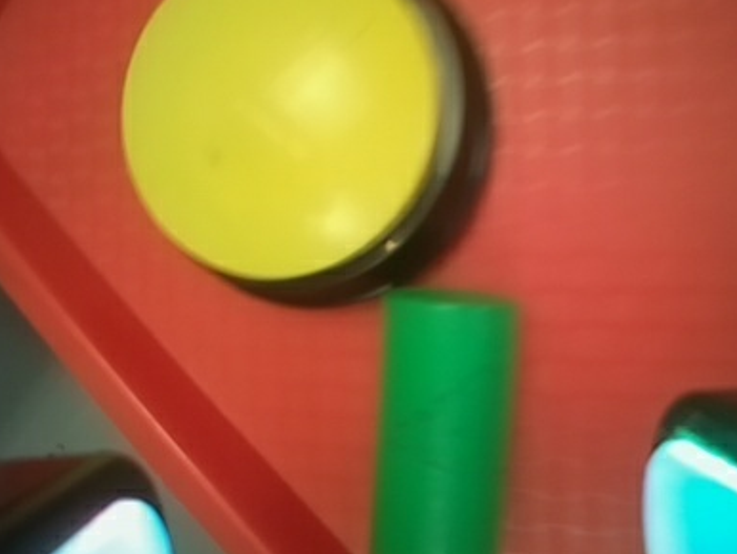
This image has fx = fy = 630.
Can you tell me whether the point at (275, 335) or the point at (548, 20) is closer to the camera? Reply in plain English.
The point at (548, 20), it seems.
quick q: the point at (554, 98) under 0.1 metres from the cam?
nope
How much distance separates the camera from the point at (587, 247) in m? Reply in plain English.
Maybe 0.140 metres.
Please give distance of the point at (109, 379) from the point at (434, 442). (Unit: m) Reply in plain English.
The distance is about 0.084 metres.
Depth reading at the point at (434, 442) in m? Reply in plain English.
Depth: 0.130 metres.
